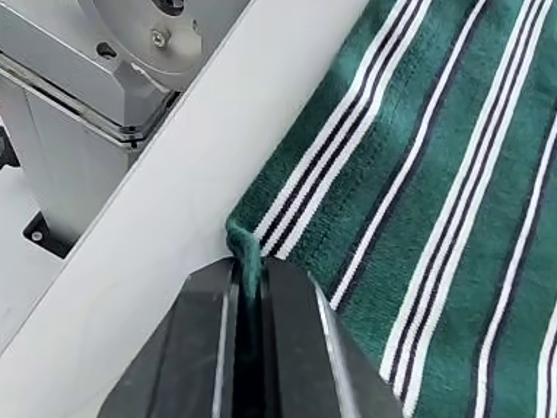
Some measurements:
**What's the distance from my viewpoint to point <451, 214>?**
4.9 inches

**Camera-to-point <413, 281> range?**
4.4 inches

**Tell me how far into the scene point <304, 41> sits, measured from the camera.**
5.0 inches

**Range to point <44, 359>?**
3.5 inches

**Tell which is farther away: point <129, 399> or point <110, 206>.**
Point <110, 206>

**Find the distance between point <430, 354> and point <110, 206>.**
3.3 inches

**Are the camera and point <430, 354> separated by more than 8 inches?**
No

